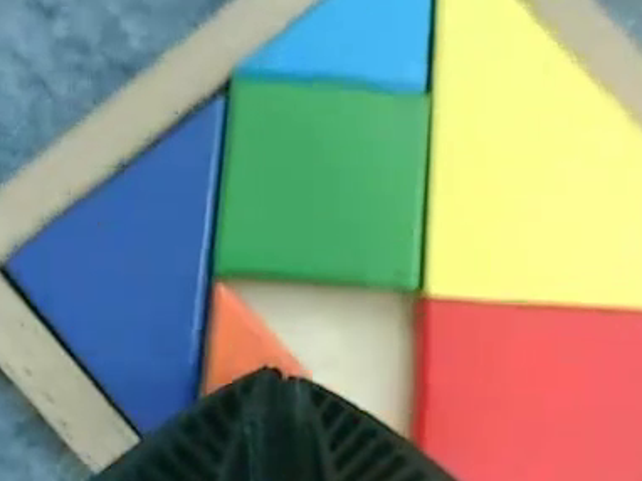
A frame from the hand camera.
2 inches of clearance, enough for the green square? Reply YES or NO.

YES

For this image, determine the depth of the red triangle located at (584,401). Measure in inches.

Measured from the camera, the red triangle located at (584,401) is 5.1 inches away.

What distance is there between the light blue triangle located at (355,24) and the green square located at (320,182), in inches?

The estimated distance from the green square to the light blue triangle located at (355,24) is 1.2 inches.

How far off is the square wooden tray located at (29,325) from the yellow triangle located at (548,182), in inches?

Measured point to point, the yellow triangle located at (548,182) and the square wooden tray are 3.6 inches apart.

